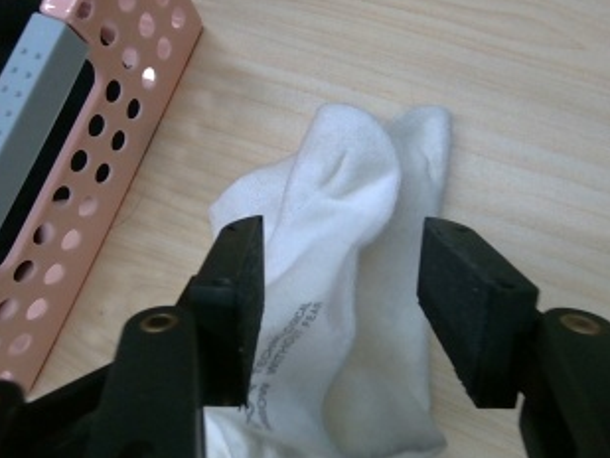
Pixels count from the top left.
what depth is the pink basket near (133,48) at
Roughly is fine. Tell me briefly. Along the camera's viewing axis, the pink basket near (133,48) is 16 cm out.
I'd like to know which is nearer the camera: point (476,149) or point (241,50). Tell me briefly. Comparing how far point (476,149) and point (241,50) are from the camera, the nearer is point (476,149).
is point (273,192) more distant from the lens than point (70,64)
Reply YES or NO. YES
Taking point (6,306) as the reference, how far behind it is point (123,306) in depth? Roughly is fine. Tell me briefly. The additional distance from the camera to point (123,306), beyond point (6,306), is 3 cm.
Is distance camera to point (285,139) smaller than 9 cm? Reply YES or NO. NO
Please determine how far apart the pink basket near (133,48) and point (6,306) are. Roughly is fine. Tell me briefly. Straight-line distance, the pink basket near (133,48) to point (6,306): 11 cm.
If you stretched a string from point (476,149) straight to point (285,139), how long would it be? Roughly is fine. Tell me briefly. The distance of point (476,149) from point (285,139) is about 8 cm.
